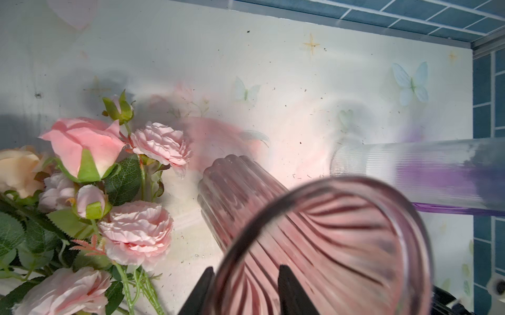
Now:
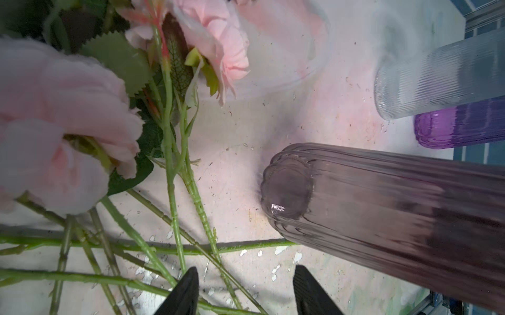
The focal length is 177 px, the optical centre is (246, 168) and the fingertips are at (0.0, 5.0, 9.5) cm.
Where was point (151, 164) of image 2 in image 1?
[122, 295]
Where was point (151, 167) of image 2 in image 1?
[122, 296]
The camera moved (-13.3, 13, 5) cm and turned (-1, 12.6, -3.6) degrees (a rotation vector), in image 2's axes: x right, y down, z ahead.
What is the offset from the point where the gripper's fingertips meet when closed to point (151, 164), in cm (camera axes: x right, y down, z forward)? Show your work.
Same point in image 1: (122, 295)
Lens distortion: small, but non-square pixels can throw off triangulation
Depth ~ 12.9 cm
Right of the camera = (x - centre x) * depth / focal length = (151 - 246) * 12.9 / 177 = -6.9 cm
Down from the camera = (y - centre y) * depth / focal length = (164 - 168) * 12.9 / 177 = -0.3 cm
Offset = (right, down, depth) - fingertips = (-6.9, -0.3, 12.9) - (0.0, 5.0, 9.5) = (-6.9, -5.3, 3.4) cm
Between the fingers? no
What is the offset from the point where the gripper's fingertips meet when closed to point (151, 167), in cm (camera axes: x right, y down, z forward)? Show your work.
Same point in image 1: (122, 296)
Lens distortion: small, but non-square pixels can throw off triangulation
Depth ~ 12.8 cm
Right of the camera = (x - centre x) * depth / focal length = (151 - 246) * 12.8 / 177 = -6.9 cm
Down from the camera = (y - centre y) * depth / focal length = (167 - 168) * 12.8 / 177 = -0.1 cm
Offset = (right, down, depth) - fingertips = (-6.9, -0.1, 12.8) - (0.0, 5.0, 9.5) = (-6.9, -5.1, 3.3) cm
Between the fingers? no
